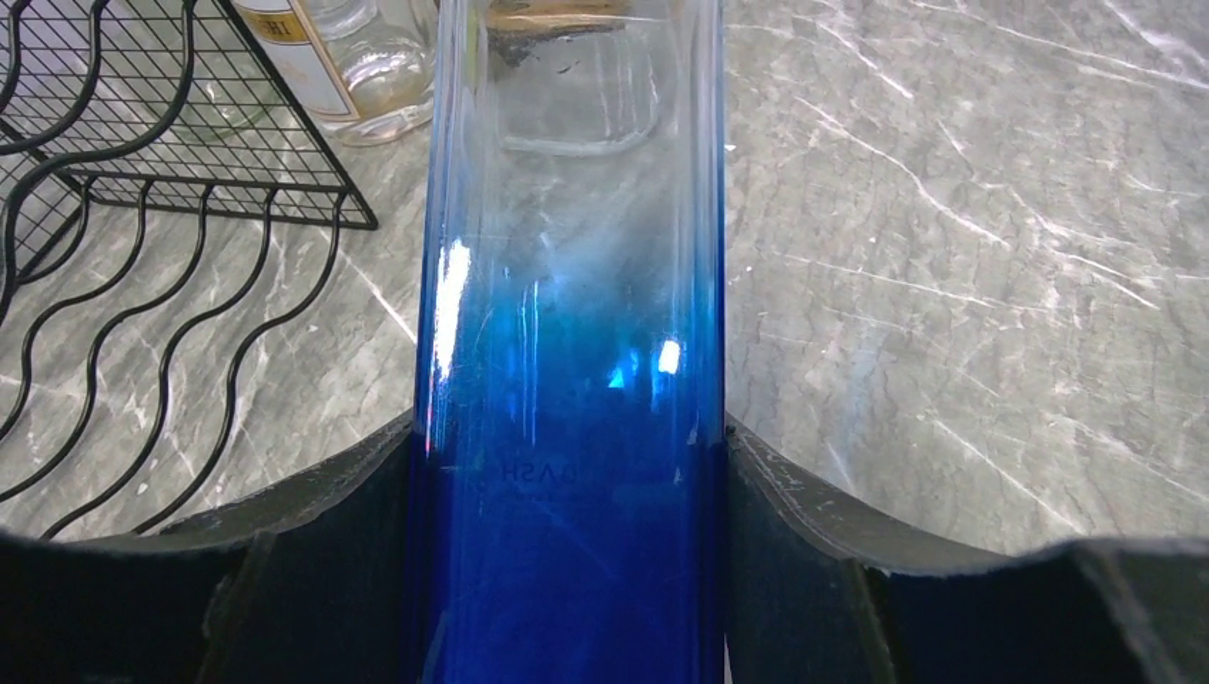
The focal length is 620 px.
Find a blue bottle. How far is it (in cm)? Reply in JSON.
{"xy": [568, 523], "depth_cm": 10.9}
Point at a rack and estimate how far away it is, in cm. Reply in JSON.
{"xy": [211, 138], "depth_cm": 37.9}
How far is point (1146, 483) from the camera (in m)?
0.204
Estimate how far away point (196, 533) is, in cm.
7.0
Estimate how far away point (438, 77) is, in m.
0.128
